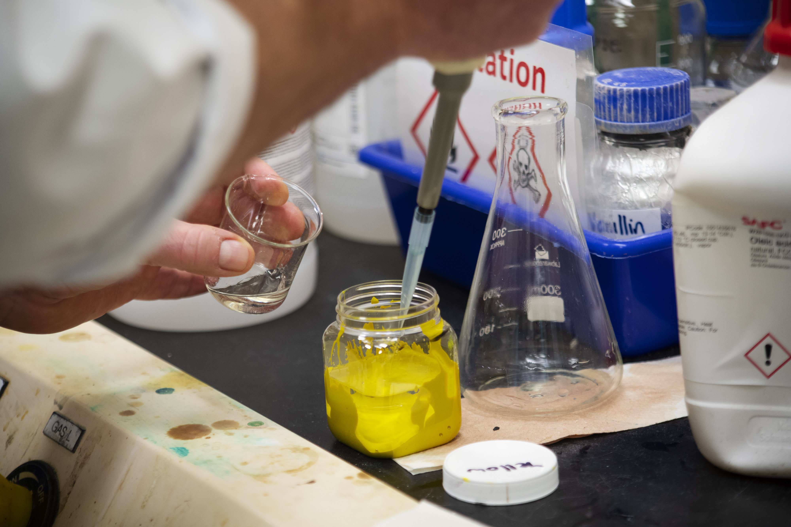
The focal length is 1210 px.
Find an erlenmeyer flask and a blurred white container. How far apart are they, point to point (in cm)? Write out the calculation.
Erlenmeyer flask: at (536, 282), depth ≈ 68.3 cm
Blurred white container: at (214, 310), depth ≈ 82.0 cm
Difference in the image plane ≈ 20.3 cm
Depth difference = 82.0 - 68.3 = 13.7 cm
Straight-line distance = √(difference in the image plane² + depth difference²) = √(20.3² + 13.7²) = 24.5 cm
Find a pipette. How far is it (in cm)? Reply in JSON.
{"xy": [434, 163], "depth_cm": 57.8}
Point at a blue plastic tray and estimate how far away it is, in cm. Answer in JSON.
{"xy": [611, 259], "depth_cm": 68.8}
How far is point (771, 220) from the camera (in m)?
0.564
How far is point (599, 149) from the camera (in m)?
0.709
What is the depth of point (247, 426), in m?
0.653
